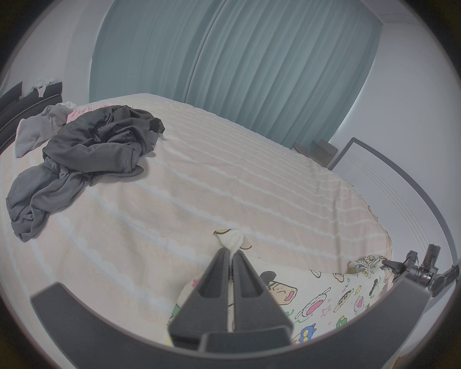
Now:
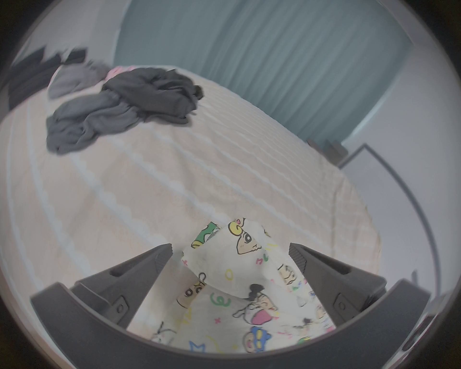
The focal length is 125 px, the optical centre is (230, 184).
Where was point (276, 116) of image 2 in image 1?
[257, 127]
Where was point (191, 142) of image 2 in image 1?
[142, 204]
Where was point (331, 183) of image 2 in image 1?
[328, 193]
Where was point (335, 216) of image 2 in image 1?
[339, 236]
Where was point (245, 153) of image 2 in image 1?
[218, 197]
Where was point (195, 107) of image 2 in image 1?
[150, 149]
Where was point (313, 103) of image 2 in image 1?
[292, 106]
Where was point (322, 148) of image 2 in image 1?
[310, 150]
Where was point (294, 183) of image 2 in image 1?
[286, 216]
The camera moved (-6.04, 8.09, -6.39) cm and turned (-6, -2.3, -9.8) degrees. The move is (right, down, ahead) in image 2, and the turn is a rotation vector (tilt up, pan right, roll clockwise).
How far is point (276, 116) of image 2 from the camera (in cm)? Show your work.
Match in image 1: (257, 127)
Lens distortion: too large to triangulate
Depth by eye: about 123.6 cm
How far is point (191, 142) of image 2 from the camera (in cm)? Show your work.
Match in image 1: (142, 204)
Lens distortion: too large to triangulate
Depth by eye: about 25.9 cm
